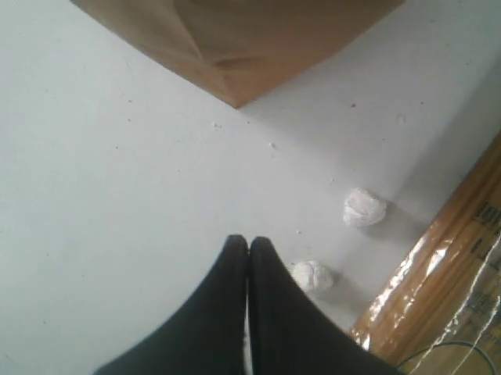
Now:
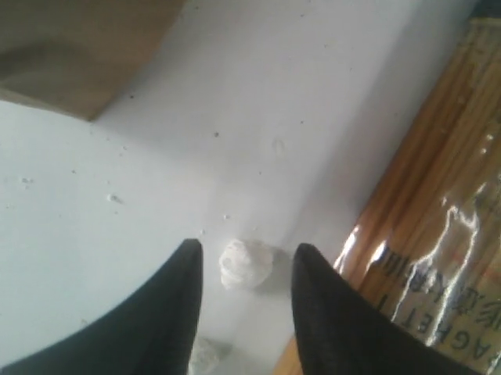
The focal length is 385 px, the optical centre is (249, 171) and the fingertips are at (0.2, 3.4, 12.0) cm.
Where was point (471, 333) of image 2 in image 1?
out of view
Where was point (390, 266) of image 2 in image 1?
[487, 217]
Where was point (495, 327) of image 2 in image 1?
out of view
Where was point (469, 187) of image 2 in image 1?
out of view
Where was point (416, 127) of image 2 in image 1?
out of view
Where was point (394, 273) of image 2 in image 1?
[490, 222]
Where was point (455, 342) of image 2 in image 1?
out of view
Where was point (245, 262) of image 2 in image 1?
[369, 201]
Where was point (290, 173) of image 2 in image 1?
[406, 142]
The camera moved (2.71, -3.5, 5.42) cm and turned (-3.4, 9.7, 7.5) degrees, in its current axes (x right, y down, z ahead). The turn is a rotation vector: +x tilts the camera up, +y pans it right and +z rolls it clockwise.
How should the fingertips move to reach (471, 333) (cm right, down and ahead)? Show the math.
Same point in image 1: out of view, so can't triangulate
Estimated depth ≈ 13.8 cm
Right of the camera = (x − centre x) × depth / focal length = (471 − 249) × 13.8 / 385 = 8.0 cm
Down from the camera = (y − centre y) × depth / focal length = (333 − 171) × 13.8 / 385 = 5.8 cm
From the fingertips = (right, down, depth) − fingertips = (8.0, 5.8, 13.8) − (0.2, 3.4, 12.0) = (7.8, 2.4, 1.8) cm
If I closed now, would that point be between the fingertips? no
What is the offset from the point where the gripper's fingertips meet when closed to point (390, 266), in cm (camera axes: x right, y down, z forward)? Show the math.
Same point in image 1: (487, 217)
Lens distortion: small
Corrected for the turn = (487, 217) rotated by (3.4, -9.7, -7.5) degrees = (406, 166)
Disparity in y = 166 − 266 = -100 px
Pixels from centre = 166 − 171 = -5 px
Depth = (focal length × move down − pixels from centre × move ahead) / disparity = (385 × (-3.5) − (-5) × 5.42) / (-100) = (-1347.5 − (-27.1)) / (-100) = -1320.4 / (-100) = 13.2 cm
Right of the camera = (x − centre x) × depth / focal length = (390 − 249) × 13.2 / 385 = 4.8 cm
Down from the camera = (y − centre y) × depth / focal length = (266 − 171) × 13.2 / 385 = 3.3 cm
From the fingertips = (right, down, depth) − fingertips = (4.8, 3.3, 13.2) − (0.2, 3.4, 12.0) = (4.6, -0.1, 1.2) cm
If I closed now, would that point be between the fingertips? maybe
